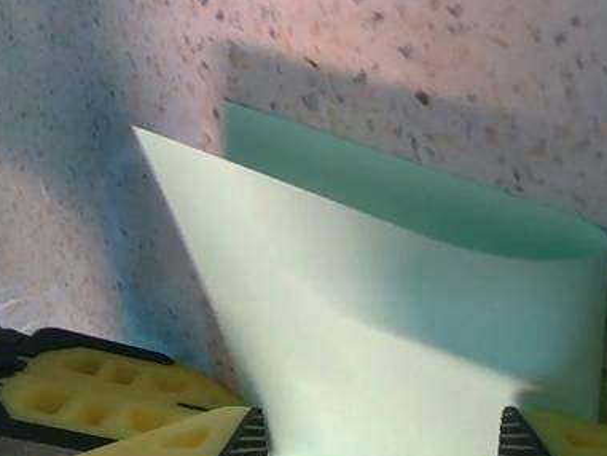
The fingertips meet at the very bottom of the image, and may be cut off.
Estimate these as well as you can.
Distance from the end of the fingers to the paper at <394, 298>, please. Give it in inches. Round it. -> 1 in.
